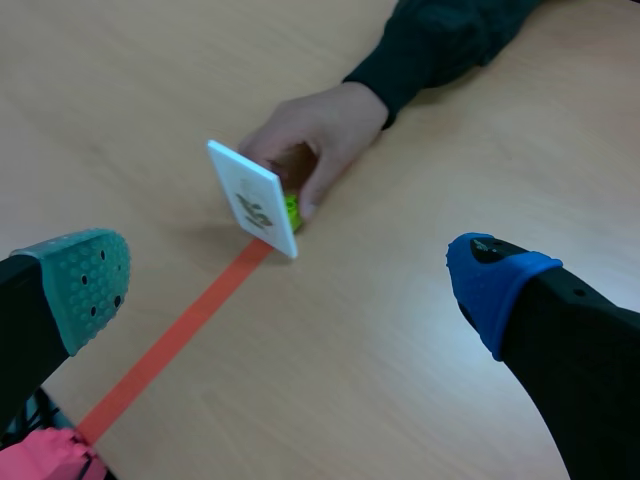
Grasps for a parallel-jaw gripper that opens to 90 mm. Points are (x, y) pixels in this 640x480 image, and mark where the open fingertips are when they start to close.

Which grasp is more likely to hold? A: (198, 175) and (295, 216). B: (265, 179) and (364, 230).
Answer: A

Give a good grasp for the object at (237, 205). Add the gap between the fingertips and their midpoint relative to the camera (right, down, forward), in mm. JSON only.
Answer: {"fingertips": [[225, 213], [265, 155]], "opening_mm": 56, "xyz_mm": [-59, -40, 289]}

